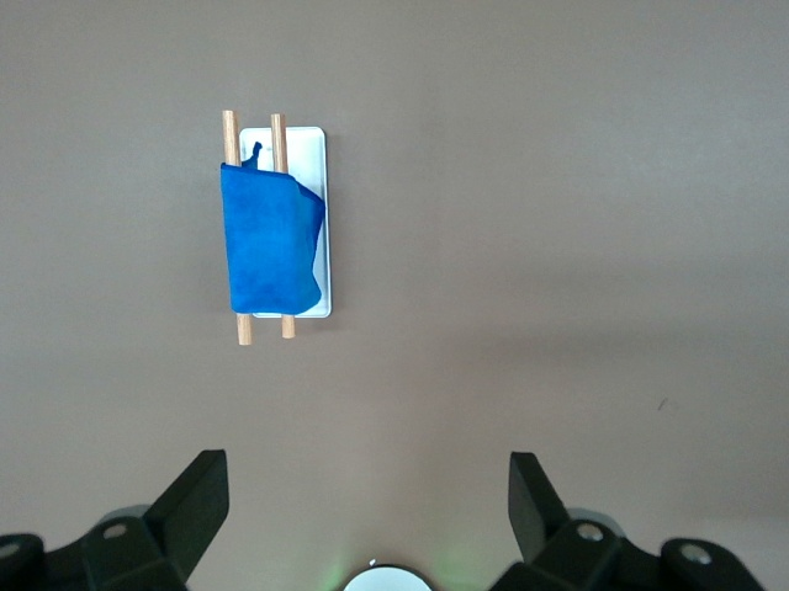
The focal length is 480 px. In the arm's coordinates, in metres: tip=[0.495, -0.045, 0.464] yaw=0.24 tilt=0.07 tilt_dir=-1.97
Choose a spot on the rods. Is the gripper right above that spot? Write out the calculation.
Rods: at (242, 331)
Going straight down, the gripper lands at: (406, 296)
Gap right in the image ≈ -0.173 m
Gap up in the image ≈ -0.018 m
Image right, in the arm's axes = (cos(yaw), sin(yaw)) = (cos(0.24), sin(0.24)) = (0.971, 0.238)
Image up, in the arm's axes = (-sin(yaw), cos(yaw)) = (-0.238, 0.971)
Move = gap right · image right + gap up · image up = -0.173 · (0.971, 0.238) + (-0.018) · (-0.238, 0.971) = (-0.164, -0.059) m
Target = tip + move = (0.495, -0.045) + (-0.164, -0.059) = (0.331, -0.104) m
Length of the move = √((-0.164)² + (-0.059)²) = 0.174 m
Lined up (within 0.02 m)? 0.174 ≥ 0.02, so no
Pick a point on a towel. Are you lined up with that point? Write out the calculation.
Towel: at (273, 241)
Going straight down, the gripper lands at: (406, 296)
Gap right in the image ≈ -0.135 m
Gap up in the image ≈ 0.077 m
Image right, in the arm's axes = (cos(yaw), sin(yaw)) = (cos(0.24), sin(0.24)) = (0.971, 0.238)
Image up, in the arm's axes = (-sin(yaw), cos(yaw)) = (-0.238, 0.971)
Move = gap right · image right + gap up · image up = -0.135 · (0.971, 0.238) + 0.077 · (-0.238, 0.971) = (-0.149, 0.043) m
Target = tip + move = (0.495, -0.045) + (-0.149, 0.043) = (0.346, -0.002) m
Length of the move = √((-0.149)² + 0.043²) = 0.155 m
Lined up (within 0.02 m)? 0.155 ≥ 0.02, so no
